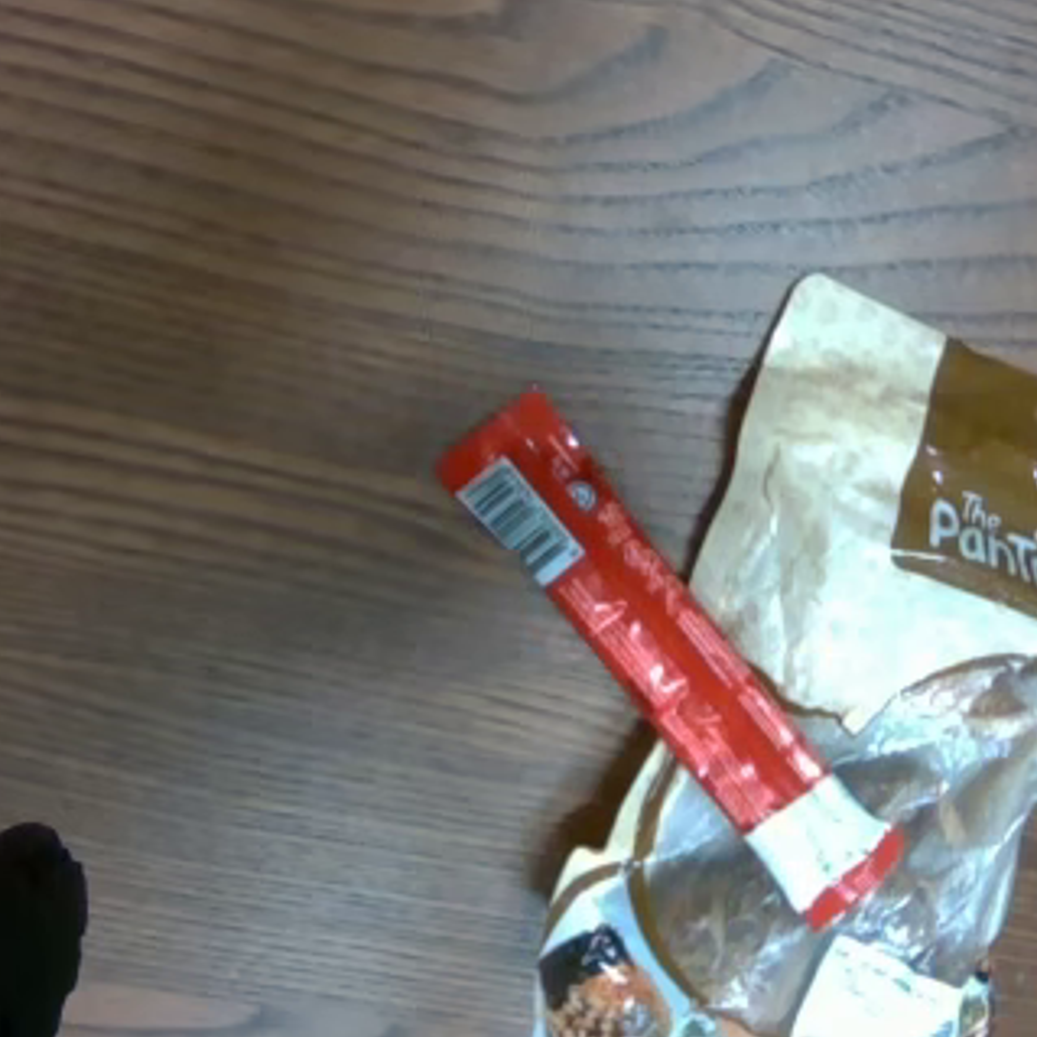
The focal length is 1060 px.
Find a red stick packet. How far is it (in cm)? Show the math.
Location: (518, 472)
Endpoints: (483, 428), (864, 893)
Size in pixels = sqrt((864 - 483)^2 + (893 - 428)^2) = 601 px
Real size ≈ 15.6 cm
Depth = focal length * real size / size in pixels = 1060 * 15.6 / 601 = 27.5 cm
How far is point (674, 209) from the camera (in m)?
0.259
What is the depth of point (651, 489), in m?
0.275
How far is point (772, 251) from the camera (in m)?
0.265
